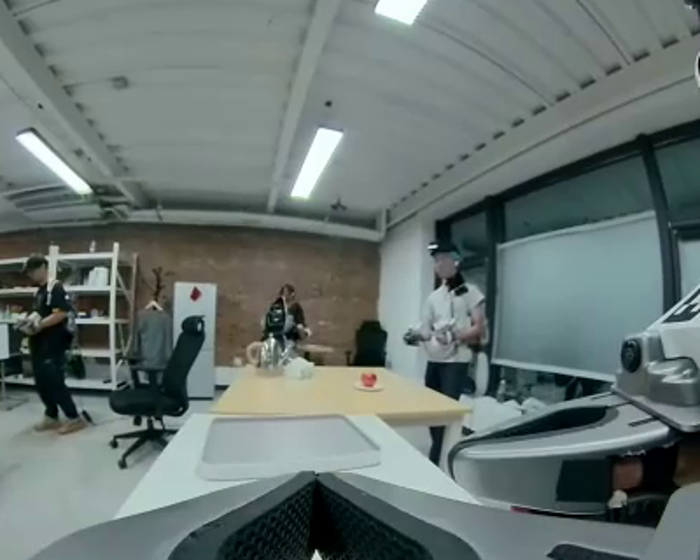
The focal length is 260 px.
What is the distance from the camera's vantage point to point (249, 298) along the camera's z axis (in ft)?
12.212

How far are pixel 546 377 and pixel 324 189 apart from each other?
10.951ft

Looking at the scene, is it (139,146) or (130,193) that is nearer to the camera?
(139,146)

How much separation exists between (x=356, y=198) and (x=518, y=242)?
2218 mm

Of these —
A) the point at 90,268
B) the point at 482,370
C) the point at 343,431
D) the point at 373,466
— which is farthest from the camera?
the point at 90,268

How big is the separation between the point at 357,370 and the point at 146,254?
3502 mm

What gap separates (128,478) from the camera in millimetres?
1006

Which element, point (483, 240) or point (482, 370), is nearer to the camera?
point (482, 370)

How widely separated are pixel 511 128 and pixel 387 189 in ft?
5.660

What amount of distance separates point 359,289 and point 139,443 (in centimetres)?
362.6

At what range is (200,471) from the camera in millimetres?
341

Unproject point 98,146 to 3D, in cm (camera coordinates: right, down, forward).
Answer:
(-238.9, -151.6, 193.1)

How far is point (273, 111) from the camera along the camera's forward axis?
2151mm

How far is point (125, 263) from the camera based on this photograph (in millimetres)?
3020

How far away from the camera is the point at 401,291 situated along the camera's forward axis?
390.4 cm

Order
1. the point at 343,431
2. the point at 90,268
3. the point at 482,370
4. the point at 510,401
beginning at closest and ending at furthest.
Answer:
the point at 343,431 < the point at 482,370 < the point at 510,401 < the point at 90,268

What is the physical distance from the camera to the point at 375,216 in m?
4.492

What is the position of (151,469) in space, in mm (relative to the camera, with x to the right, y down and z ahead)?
(-370, 342, 326)

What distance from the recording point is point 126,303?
116.95 inches

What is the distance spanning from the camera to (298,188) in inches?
112.36

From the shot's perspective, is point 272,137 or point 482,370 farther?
point 272,137

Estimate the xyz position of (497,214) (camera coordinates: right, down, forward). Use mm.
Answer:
(1643, -776, 2893)

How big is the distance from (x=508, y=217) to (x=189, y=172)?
369.5cm
